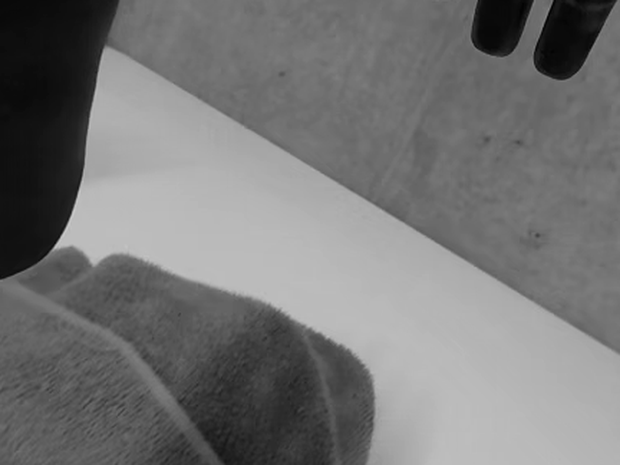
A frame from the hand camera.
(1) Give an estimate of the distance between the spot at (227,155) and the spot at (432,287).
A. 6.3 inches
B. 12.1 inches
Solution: B.
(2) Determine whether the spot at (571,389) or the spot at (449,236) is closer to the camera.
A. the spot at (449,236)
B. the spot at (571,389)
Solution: B.
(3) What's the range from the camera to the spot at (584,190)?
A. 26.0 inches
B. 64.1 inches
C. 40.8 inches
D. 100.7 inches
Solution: A.
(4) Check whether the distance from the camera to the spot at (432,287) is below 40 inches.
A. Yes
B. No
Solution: A.
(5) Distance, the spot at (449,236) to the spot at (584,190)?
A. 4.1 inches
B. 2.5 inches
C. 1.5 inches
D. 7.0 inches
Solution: D.
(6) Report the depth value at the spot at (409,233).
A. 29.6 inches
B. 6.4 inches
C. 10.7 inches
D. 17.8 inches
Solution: A.
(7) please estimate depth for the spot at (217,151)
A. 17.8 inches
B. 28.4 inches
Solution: B.
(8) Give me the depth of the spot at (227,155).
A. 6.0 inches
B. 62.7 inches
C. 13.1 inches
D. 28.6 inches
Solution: D.
